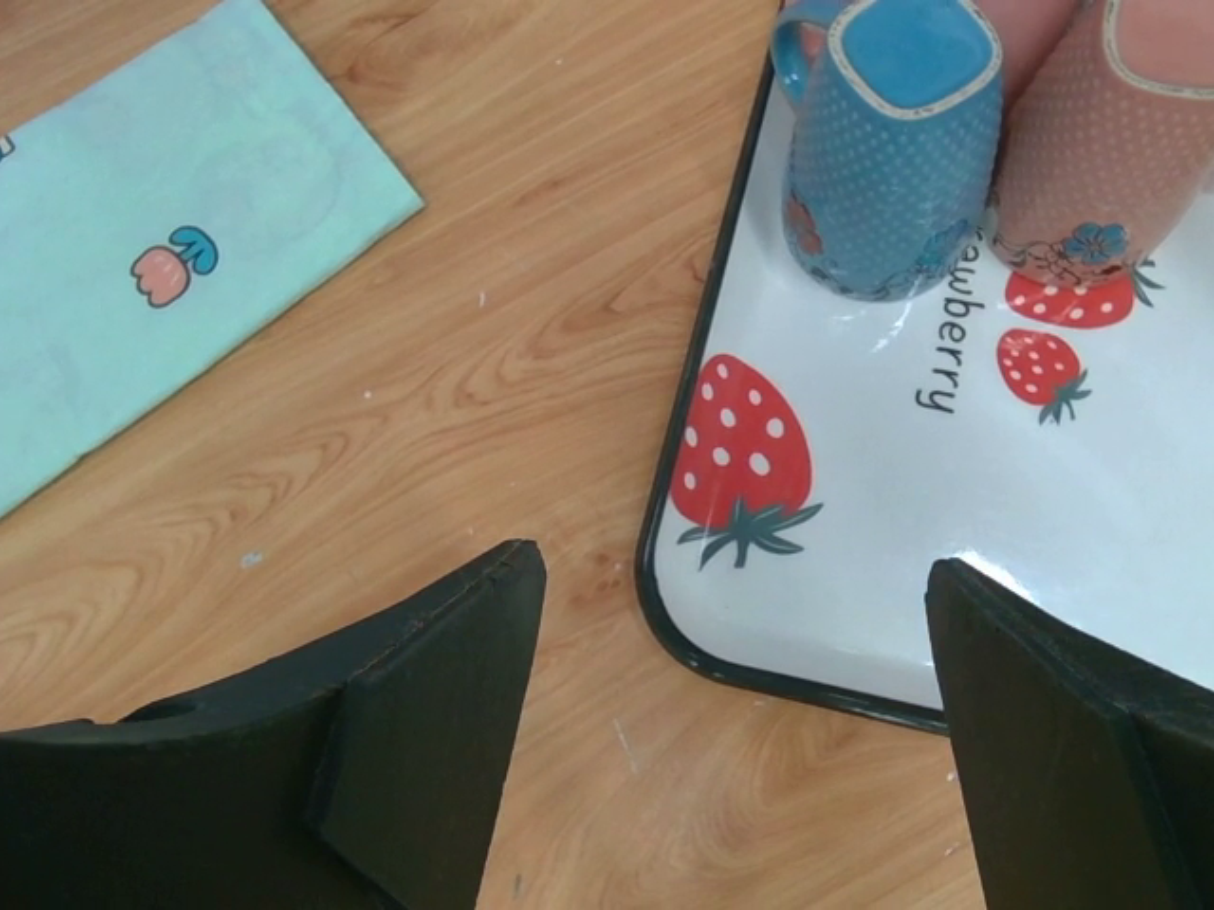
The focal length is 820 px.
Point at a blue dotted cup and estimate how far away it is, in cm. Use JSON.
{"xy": [892, 95], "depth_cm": 25.6}
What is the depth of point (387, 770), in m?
0.087
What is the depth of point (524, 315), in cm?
36.0
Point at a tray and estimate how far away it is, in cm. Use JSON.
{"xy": [1087, 493], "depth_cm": 32.6}
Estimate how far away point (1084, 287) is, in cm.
34.6
